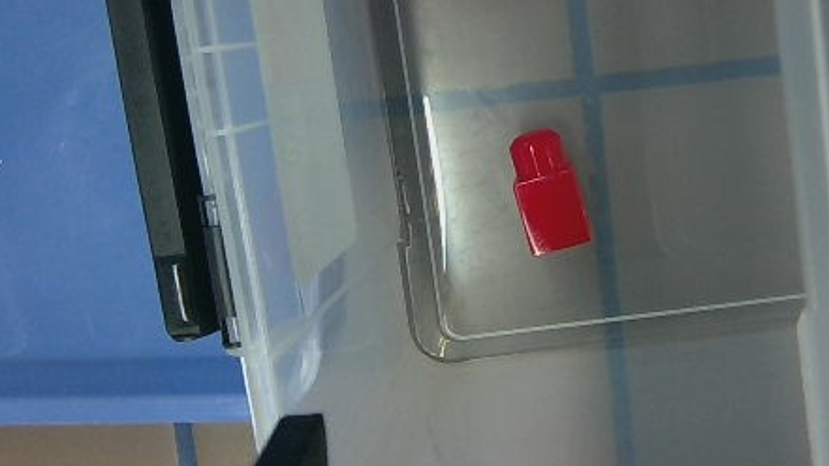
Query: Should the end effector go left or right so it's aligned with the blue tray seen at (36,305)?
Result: Left
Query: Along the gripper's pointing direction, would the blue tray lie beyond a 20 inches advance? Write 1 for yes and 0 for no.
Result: 0
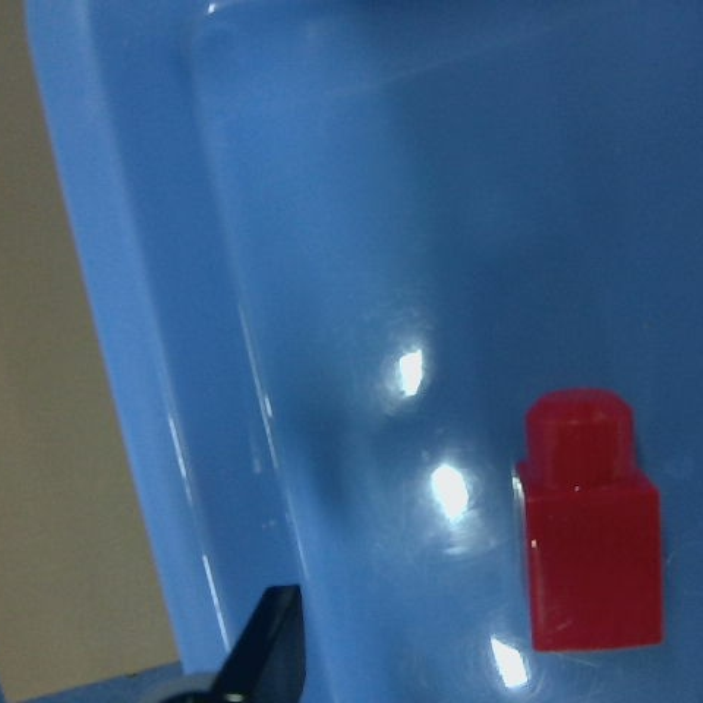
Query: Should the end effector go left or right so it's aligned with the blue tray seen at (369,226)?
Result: Left
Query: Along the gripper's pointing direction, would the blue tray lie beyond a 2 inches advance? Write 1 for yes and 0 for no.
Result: 0
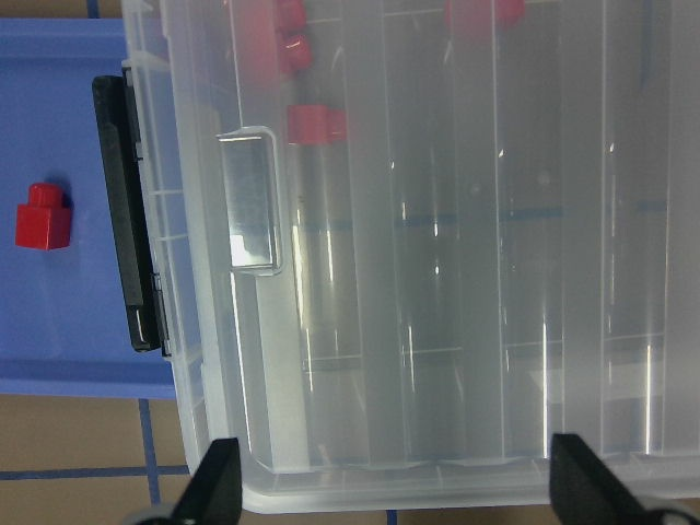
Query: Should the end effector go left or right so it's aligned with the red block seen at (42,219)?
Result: Left
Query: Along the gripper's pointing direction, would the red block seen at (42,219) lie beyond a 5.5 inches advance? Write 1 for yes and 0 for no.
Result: 1
